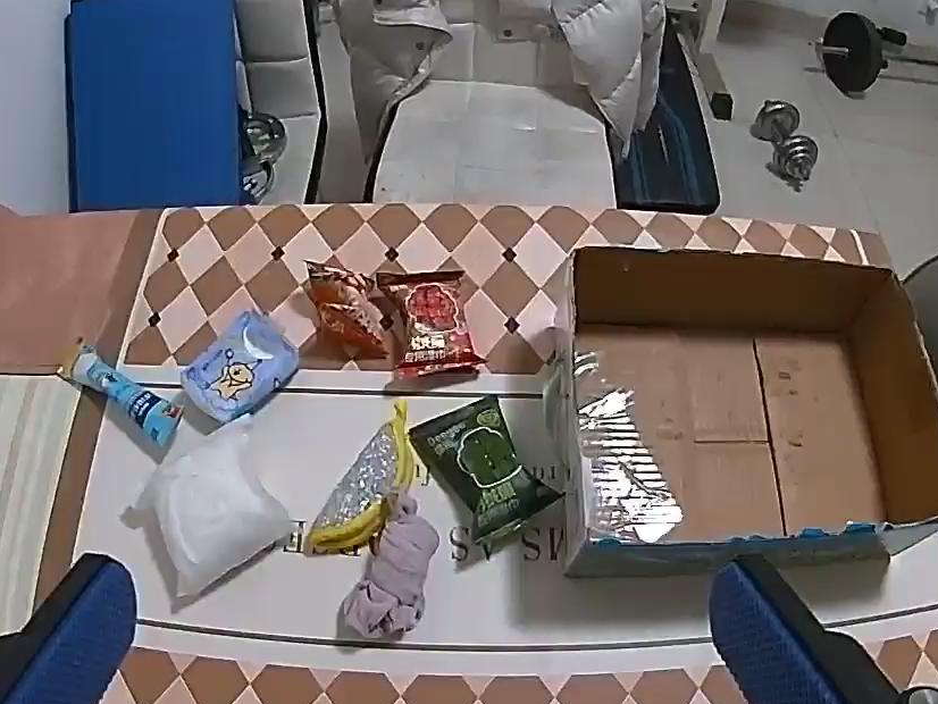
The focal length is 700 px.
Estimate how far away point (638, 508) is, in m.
0.54
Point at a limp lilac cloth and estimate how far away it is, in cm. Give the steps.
Location: (388, 583)
Edge pixels: (369, 640), (420, 515)
Apparent span = √((420 − 369)² + (640 − 515)²) = 135 px
Real span ≈ 10.6 cm
Depth = focal length × real span / apparent span = 700 × 10.6 / 135 = 55.0 cm
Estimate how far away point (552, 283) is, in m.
0.67
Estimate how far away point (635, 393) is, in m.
0.60
